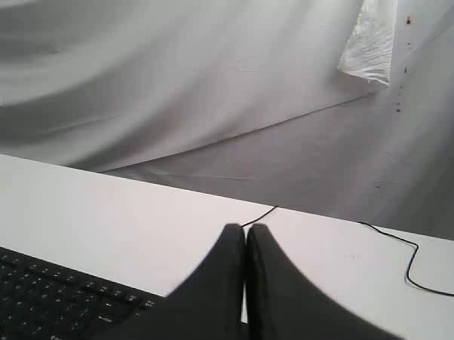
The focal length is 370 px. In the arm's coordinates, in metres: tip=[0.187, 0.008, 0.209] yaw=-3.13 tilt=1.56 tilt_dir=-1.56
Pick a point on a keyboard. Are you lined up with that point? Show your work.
Keyboard: at (53, 305)
Spot straight below the gripper: below the image
Gap right in the image ≈ -0.184 m
Gap up in the image ≈ 0.218 m
Image right, in the arm's axes = (cos(yaw), sin(yaw)) = (cos(-3.13), sin(-3.13)) = (-1.000, -0.012)
Image up, in the arm's axes = (-sin(yaw), cos(yaw)) = (0.012, -1.000)
Move = gap right × image right + gap up × image up = -0.184 × (-1.000, -0.012) + 0.218 × (0.012, -1.000) = (0.187, -0.216) m
Target = tip + move = (0.187, 0.008) + (0.187, -0.216) = (0.374, -0.208) m
Length of the move = √(0.187² + (-0.216)²) = 0.286 m
Lined up (within 0.02 m)? 0.286 ≥ 0.02, so no
